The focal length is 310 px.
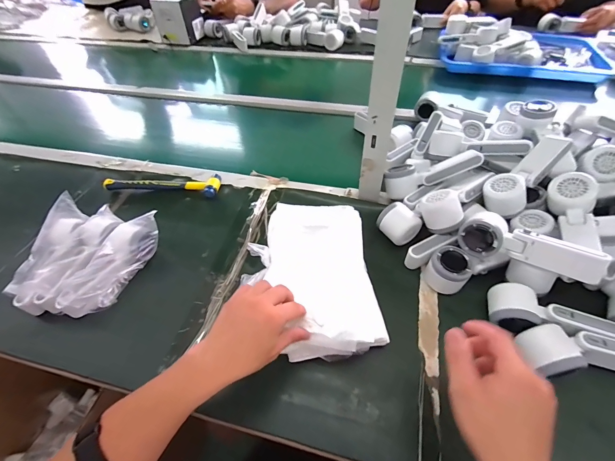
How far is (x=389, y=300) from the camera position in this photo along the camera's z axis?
0.50 meters

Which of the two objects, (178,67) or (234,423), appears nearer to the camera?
(234,423)

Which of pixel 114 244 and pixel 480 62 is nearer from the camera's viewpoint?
pixel 114 244

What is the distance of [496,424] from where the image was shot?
9.87 inches

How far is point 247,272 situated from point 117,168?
45.5 centimetres

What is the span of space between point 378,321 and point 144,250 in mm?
397

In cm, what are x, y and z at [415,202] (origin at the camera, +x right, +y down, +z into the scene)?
(18.8, -4.9, 53.1)

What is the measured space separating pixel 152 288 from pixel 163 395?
0.29 m

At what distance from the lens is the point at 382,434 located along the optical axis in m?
0.36

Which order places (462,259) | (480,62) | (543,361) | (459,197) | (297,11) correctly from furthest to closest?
(297,11) > (480,62) > (459,197) > (462,259) > (543,361)

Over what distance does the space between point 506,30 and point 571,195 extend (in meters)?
0.77

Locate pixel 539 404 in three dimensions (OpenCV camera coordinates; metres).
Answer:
(0.189, 0.142, 0.249)

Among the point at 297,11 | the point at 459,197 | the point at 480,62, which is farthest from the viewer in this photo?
the point at 297,11

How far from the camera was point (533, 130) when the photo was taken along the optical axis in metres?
0.56

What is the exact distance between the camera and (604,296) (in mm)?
457

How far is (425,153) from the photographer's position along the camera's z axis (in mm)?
619

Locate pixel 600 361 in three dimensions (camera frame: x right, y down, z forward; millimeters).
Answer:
(373, 166, 389)

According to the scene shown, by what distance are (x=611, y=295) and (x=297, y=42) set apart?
1.16 metres

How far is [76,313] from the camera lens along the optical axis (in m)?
0.44

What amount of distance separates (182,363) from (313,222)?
0.904 ft

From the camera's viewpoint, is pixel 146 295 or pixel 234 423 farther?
pixel 146 295

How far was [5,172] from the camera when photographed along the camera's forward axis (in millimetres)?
723

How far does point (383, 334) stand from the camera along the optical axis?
0.41 m
